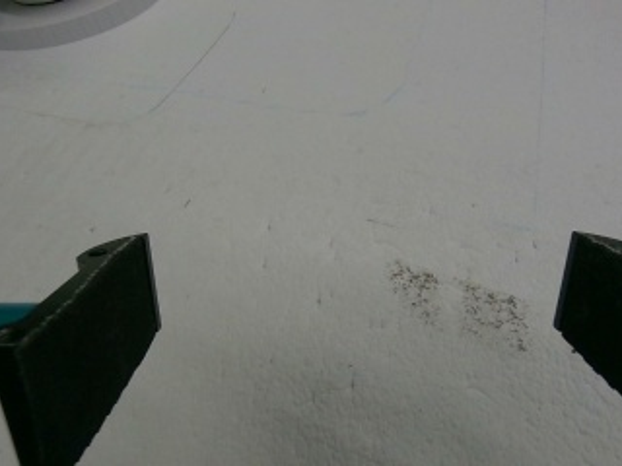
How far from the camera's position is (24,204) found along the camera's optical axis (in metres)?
0.205

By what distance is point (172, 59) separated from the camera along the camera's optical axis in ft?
0.892

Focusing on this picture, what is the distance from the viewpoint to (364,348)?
0.483 ft

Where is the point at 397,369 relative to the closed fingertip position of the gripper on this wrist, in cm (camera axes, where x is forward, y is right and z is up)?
(2.9, 2.0, -4.0)

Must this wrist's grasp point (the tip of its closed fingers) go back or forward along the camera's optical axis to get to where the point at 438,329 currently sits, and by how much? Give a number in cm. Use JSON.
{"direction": "forward", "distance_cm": 3.6}

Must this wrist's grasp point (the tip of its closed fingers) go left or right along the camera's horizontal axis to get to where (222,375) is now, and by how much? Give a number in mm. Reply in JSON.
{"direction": "left", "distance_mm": 39}

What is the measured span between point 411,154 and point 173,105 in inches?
5.40

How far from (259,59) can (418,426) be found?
22.3 centimetres

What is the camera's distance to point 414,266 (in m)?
0.164

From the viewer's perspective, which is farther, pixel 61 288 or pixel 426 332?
pixel 426 332

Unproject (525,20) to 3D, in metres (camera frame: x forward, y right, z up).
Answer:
(0.259, 0.133, 0.132)

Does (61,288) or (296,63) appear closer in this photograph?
(61,288)

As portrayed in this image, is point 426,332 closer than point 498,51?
Yes

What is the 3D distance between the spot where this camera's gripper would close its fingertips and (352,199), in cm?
7.9

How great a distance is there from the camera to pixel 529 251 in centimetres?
16.4

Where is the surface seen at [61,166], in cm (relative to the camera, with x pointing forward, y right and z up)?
(22.0, -13.1, 3.5)

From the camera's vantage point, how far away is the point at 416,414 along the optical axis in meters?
0.133

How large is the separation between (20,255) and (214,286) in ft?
0.309

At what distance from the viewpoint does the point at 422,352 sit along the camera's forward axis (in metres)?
0.144

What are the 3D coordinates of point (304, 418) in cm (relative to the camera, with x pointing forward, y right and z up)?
(13.5, -0.2, -6.0)

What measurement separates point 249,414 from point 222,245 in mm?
70

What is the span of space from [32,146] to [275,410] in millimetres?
202

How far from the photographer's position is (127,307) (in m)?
0.086

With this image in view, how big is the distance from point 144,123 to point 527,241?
20.2 cm

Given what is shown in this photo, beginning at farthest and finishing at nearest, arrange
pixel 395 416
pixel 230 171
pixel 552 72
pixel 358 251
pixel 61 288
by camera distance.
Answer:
pixel 552 72
pixel 230 171
pixel 358 251
pixel 395 416
pixel 61 288

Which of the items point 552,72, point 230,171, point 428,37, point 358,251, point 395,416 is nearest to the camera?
point 395,416

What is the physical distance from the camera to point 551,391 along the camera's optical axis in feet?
0.437
